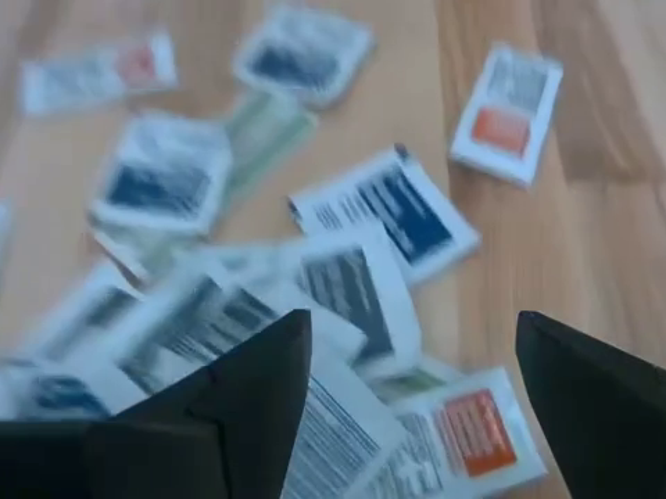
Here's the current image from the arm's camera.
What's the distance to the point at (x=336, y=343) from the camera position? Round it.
14 centimeters
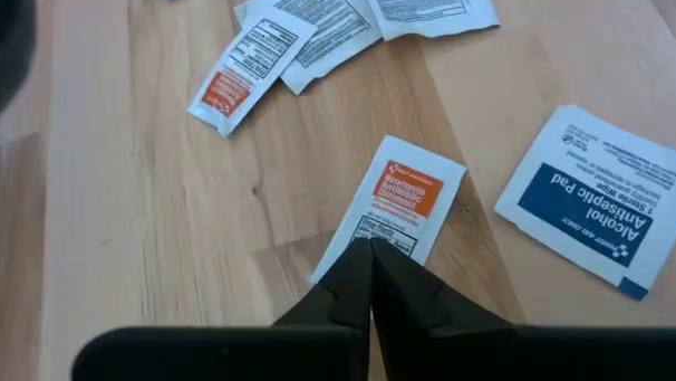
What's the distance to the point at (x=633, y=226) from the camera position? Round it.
11 centimeters
